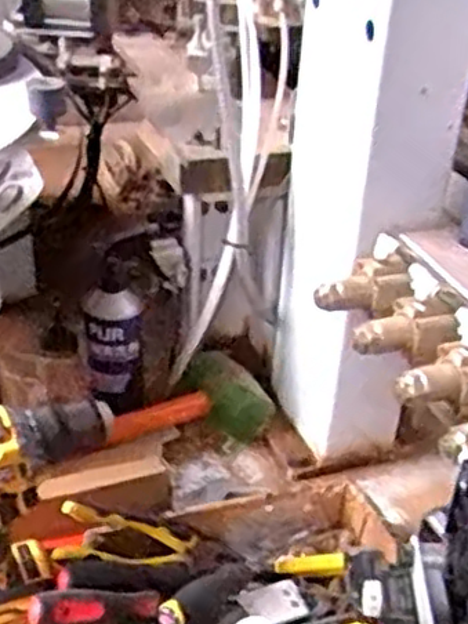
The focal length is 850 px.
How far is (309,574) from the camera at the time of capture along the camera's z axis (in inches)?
31.52

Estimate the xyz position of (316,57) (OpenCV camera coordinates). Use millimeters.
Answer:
(83, -248, 860)

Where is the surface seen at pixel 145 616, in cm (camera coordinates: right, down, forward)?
(-7.4, 25.5, 70.2)

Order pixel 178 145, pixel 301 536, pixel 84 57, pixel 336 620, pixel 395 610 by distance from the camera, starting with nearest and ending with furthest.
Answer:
pixel 395 610 < pixel 336 620 < pixel 301 536 < pixel 178 145 < pixel 84 57

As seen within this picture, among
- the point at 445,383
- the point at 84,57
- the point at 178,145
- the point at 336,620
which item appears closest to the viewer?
the point at 445,383

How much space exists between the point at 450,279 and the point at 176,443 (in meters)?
0.410

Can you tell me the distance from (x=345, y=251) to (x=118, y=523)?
36.6 cm

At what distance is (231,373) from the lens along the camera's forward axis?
1.023 metres

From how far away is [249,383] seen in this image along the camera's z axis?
1.018 metres

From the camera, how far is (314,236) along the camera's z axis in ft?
3.103

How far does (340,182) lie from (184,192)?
0.198 metres

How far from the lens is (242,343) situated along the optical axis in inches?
45.28

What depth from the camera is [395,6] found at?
0.724 meters

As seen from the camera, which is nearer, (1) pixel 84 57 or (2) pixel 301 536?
(2) pixel 301 536

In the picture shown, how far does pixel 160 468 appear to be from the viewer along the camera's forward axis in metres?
0.903

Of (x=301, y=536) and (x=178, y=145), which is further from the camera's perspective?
(x=178, y=145)

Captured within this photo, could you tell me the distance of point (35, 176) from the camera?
1.234 metres

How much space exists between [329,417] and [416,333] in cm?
28.0

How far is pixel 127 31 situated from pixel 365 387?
26.10 inches

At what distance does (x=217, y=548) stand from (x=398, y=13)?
51.4 centimetres

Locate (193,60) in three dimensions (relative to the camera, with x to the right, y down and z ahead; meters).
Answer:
(-0.047, -0.304, 1.075)

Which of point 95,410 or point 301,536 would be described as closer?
point 95,410

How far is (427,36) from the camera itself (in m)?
0.723
